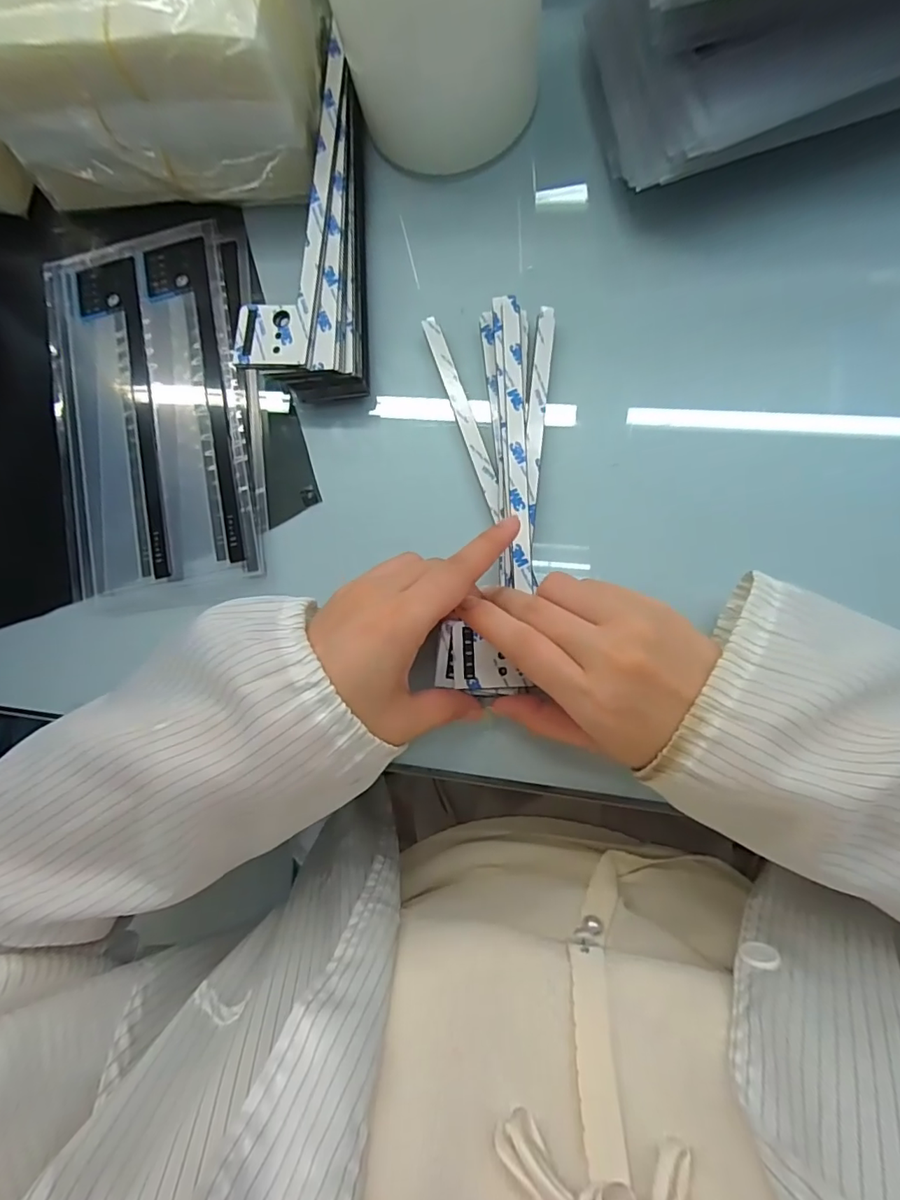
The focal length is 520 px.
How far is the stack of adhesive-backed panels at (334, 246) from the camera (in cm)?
31.6
